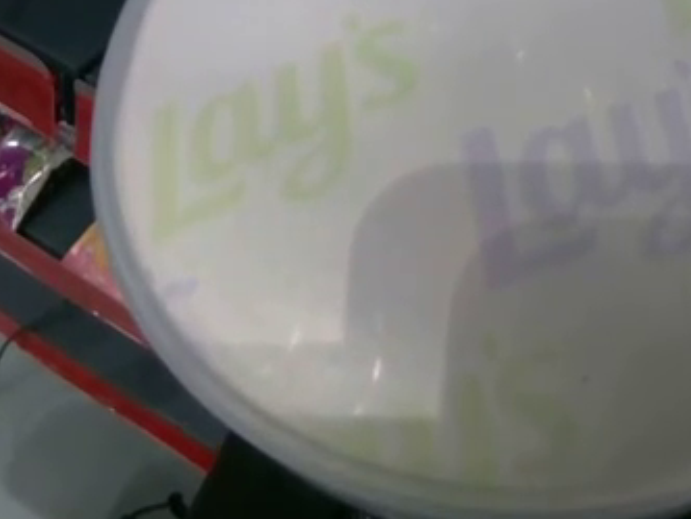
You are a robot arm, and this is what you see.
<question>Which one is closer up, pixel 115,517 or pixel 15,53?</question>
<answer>pixel 15,53</answer>
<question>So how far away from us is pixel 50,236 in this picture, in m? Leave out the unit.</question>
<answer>0.859</answer>
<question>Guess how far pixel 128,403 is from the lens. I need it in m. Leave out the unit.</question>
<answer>1.188</answer>
